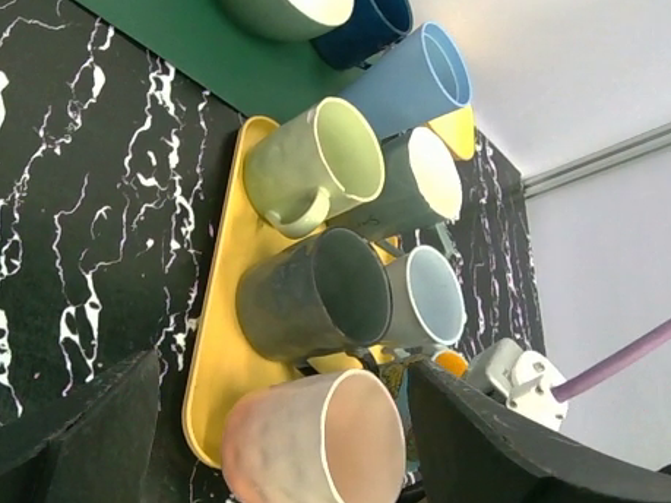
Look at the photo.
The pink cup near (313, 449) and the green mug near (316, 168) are 212 millimetres apart.
